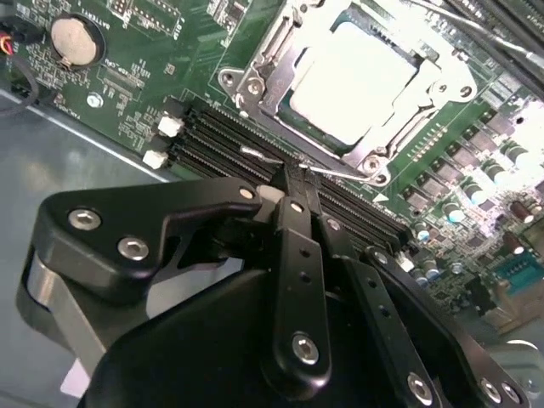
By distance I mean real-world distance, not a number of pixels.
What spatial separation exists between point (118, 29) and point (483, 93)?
6.59 inches

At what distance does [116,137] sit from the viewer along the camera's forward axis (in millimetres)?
179

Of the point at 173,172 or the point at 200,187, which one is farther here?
the point at 173,172

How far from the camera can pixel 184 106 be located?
151 mm

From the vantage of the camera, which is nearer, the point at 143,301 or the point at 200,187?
the point at 143,301

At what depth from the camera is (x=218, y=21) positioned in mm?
145

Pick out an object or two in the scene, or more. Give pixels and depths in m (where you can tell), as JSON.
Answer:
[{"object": "thin wire locking lever", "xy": [340, 174]}, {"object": "silver cpu cover", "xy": [280, 64], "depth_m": 0.147}]

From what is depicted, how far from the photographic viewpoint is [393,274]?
0.11 metres

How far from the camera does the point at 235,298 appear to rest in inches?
2.96

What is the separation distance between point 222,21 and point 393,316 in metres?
0.13

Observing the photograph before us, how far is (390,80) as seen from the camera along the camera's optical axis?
146 mm

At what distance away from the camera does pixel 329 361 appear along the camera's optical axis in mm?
63

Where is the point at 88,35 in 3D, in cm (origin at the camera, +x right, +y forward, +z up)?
(-8.0, 14.7, 7.4)

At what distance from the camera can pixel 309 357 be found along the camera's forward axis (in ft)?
0.20

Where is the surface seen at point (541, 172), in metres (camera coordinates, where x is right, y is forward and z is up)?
(0.139, 0.171, 0.016)

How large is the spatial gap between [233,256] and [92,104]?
0.12m

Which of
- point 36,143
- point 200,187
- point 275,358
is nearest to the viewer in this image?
point 275,358
